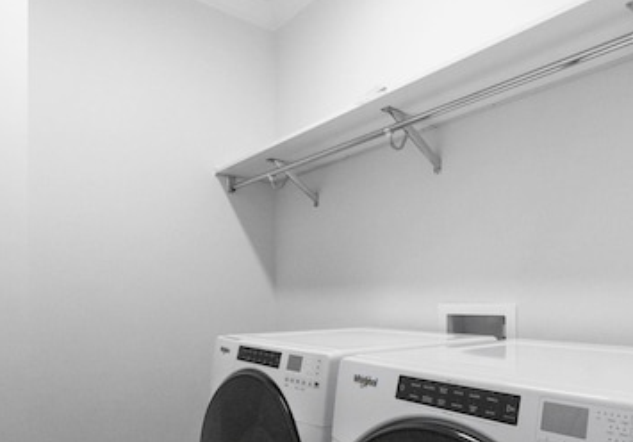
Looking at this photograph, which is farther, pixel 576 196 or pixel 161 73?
pixel 161 73

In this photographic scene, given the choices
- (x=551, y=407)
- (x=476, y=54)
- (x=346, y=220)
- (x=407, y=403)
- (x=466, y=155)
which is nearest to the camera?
(x=551, y=407)

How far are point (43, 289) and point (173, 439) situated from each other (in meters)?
0.87

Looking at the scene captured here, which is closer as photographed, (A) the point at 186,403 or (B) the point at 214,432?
(B) the point at 214,432

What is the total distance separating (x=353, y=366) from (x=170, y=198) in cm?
166

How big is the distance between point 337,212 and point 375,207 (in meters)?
0.26

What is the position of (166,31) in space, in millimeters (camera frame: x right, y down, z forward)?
(-671, -849, 2463)

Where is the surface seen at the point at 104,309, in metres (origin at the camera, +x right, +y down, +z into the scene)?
(-0.89, 0.39, 2.13)

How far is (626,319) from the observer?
3.75 feet

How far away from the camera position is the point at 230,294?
2.47 metres

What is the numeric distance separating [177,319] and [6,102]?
1095 millimetres

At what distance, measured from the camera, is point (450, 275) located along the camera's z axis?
164cm

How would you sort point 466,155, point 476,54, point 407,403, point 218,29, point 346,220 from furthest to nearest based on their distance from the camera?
point 218,29, point 346,220, point 466,155, point 476,54, point 407,403

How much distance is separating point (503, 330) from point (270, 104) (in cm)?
183

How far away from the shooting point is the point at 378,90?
1.58 metres

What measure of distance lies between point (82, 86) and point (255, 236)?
980 millimetres

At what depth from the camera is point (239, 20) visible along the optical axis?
270 cm

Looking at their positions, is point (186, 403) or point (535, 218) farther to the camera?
point (186, 403)

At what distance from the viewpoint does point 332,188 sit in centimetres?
228

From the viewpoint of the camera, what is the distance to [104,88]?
7.43 ft

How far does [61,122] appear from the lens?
215 centimetres

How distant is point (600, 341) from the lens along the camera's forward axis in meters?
1.18

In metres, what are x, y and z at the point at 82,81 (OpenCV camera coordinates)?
(-0.95, -0.55, 2.22)
